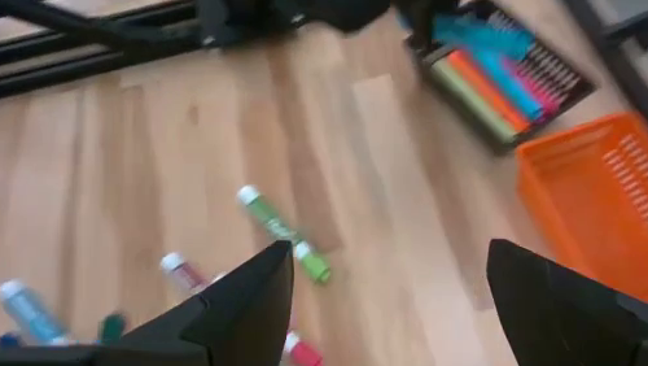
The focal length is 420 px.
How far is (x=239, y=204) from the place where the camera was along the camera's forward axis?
1.393 ft

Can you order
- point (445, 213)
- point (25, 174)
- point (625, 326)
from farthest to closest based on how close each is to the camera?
point (25, 174) → point (445, 213) → point (625, 326)

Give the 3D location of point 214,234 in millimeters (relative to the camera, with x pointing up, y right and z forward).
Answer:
(-50, -105, 415)

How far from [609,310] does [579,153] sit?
368 mm

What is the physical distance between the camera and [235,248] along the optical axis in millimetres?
405

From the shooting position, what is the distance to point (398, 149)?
16.76 inches

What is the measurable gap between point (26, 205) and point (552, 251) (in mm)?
525

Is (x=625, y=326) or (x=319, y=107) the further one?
(x=319, y=107)

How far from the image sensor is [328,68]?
482 millimetres

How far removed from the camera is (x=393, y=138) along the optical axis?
0.432 meters

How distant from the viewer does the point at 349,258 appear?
0.386m

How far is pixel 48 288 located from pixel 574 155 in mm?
512

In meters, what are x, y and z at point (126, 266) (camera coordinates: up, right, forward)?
(-0.080, -0.188, 0.413)

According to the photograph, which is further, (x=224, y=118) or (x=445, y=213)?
(x=224, y=118)

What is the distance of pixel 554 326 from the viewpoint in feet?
0.244

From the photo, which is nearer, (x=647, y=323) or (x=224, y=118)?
(x=647, y=323)

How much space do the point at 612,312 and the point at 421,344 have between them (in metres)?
0.307

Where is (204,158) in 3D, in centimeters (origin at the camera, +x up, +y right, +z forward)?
(2.5, -12.6, 45.3)

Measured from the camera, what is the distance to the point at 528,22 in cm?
47.1

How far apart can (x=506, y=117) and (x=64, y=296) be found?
453mm

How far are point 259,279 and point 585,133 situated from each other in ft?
1.200

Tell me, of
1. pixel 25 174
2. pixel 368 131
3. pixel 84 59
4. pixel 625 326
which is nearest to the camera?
pixel 625 326

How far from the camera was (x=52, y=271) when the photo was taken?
421mm
